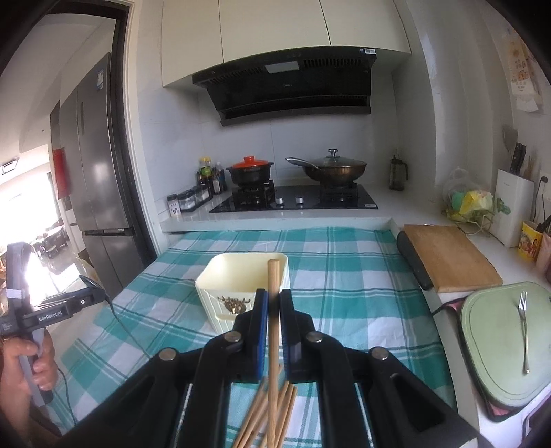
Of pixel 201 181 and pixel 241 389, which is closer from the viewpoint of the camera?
pixel 241 389

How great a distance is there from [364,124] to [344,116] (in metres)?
0.13

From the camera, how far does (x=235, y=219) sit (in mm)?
857

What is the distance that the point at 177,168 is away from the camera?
1.07 metres

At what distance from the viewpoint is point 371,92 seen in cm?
93.6

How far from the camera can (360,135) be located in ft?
3.54

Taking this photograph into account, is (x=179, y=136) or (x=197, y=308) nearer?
(x=197, y=308)

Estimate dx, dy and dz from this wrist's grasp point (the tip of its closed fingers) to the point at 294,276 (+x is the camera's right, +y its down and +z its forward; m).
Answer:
(0.058, 0.064, 0.430)

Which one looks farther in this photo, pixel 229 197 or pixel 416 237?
pixel 229 197

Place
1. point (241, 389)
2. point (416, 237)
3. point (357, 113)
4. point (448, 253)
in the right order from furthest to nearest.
point (357, 113) > point (416, 237) > point (448, 253) > point (241, 389)

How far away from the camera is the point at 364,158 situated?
3.714 ft

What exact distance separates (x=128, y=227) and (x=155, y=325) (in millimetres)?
771

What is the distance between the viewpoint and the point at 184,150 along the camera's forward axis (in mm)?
1120

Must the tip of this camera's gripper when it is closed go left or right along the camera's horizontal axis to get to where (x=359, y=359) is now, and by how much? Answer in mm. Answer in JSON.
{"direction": "right", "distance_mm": 28}

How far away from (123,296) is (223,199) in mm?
791

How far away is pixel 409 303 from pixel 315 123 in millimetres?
1105

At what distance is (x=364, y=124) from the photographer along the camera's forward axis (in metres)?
1.04

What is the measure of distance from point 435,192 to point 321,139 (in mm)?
735

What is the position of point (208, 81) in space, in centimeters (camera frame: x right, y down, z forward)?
(-33.0, -80.8, 83.5)

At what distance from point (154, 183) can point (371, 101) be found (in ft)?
4.24

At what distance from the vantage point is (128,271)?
1.14 meters

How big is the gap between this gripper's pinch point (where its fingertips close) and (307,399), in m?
0.26

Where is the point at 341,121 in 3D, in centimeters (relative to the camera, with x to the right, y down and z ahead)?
(40.9, -69.3, 107.3)

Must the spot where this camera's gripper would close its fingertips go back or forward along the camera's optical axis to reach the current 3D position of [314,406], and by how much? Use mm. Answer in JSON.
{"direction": "forward", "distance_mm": 116}

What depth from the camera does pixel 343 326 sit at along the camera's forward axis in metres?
0.38

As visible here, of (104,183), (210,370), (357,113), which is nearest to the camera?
(210,370)

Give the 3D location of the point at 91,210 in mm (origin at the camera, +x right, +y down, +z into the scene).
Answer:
(-1201, -190, 1014)
